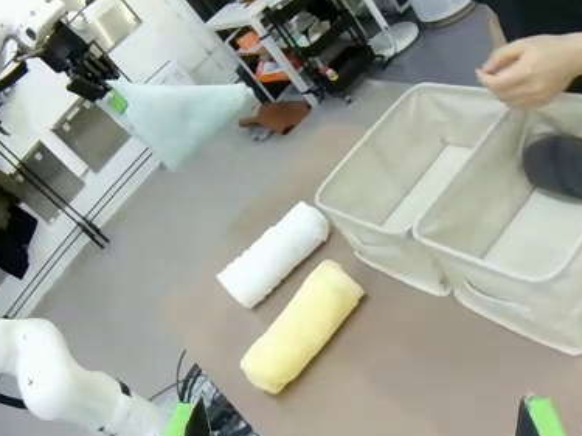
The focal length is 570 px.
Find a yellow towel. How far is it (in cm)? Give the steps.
Position in the image: (328, 297)
Opposite edges: (255, 385), (345, 275)
Size in the image = sqrt((345 - 255)^2 + (385 - 275)^2) = 142 px
Real size: about 21.0 cm
Depth = focal length * real size / size in the image = 570 * 21.0 / 142 = 84.3 cm
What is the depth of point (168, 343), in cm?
264.2
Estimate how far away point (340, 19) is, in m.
3.142
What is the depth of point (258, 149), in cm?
345.7
